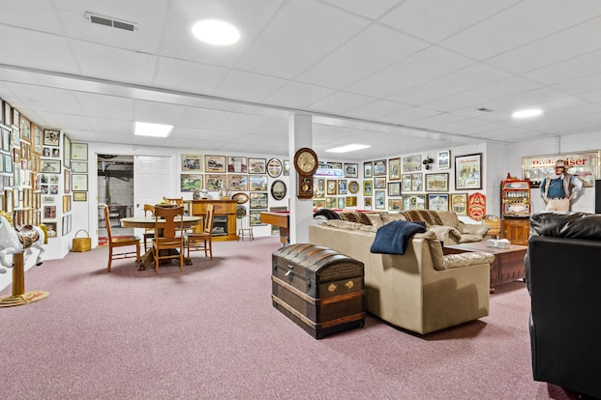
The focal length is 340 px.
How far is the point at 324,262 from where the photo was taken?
293 cm

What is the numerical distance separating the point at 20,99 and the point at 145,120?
1.69 metres

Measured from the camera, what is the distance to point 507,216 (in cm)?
765

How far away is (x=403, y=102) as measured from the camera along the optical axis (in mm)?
4754

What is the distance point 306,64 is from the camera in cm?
333

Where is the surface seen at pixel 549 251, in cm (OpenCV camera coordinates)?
(143, 30, 194)

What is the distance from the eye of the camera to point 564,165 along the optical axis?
695 cm

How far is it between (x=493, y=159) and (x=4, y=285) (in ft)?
30.8

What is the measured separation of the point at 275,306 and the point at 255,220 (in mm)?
6443

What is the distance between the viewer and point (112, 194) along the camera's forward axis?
13808 mm

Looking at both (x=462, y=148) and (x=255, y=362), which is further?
(x=462, y=148)

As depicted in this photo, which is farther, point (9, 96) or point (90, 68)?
point (9, 96)

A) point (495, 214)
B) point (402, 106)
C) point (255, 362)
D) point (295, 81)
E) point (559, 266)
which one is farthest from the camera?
point (495, 214)

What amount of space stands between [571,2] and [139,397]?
12.3ft

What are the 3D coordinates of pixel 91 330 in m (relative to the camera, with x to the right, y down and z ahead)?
(-1.86, 1.17, 3.00)

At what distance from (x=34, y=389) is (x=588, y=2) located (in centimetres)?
439

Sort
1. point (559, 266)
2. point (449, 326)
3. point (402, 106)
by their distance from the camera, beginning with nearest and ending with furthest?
point (559, 266) < point (449, 326) < point (402, 106)

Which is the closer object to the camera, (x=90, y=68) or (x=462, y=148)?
(x=90, y=68)

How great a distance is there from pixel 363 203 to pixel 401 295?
29.5 feet

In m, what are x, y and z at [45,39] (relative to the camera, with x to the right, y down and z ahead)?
(-2.09, -1.32, 2.76)

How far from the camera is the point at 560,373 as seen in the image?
6.43 ft

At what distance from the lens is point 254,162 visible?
391 inches

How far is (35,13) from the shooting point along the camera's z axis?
2378 millimetres
